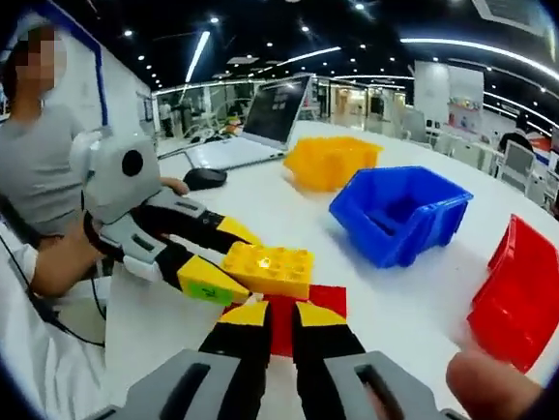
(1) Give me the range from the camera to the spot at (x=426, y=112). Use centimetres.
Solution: 354.4
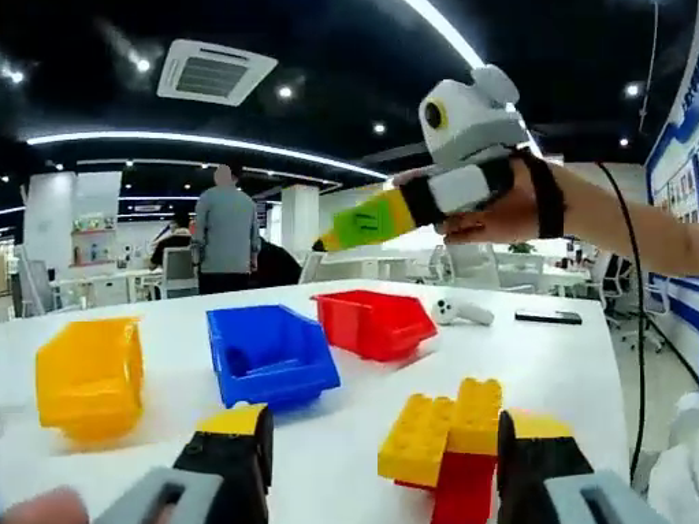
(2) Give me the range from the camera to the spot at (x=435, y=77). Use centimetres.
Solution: 247.1
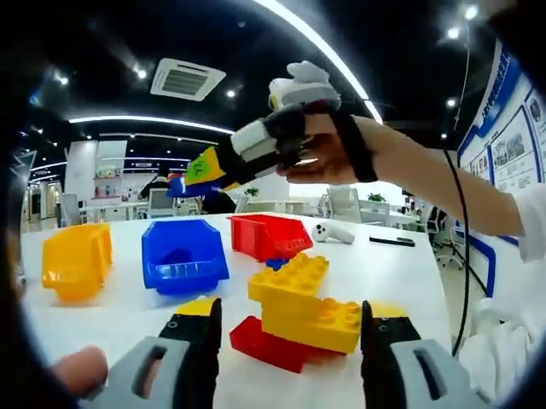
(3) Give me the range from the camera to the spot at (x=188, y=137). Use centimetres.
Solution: 419.6
